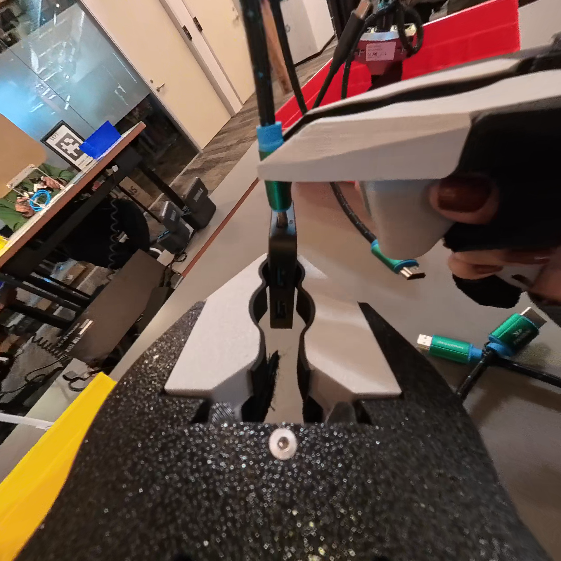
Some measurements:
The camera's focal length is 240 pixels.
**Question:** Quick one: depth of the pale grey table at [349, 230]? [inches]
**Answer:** 13.0 inches

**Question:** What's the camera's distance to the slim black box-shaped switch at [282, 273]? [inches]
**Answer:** 4.6 inches

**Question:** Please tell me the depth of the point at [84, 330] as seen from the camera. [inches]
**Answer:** 19.2 inches

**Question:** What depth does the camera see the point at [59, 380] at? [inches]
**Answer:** 19.8 inches

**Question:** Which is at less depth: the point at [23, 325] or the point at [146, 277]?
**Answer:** The point at [146, 277]

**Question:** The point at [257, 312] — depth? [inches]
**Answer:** 4.1 inches

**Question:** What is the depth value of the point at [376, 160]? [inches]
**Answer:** 2.8 inches

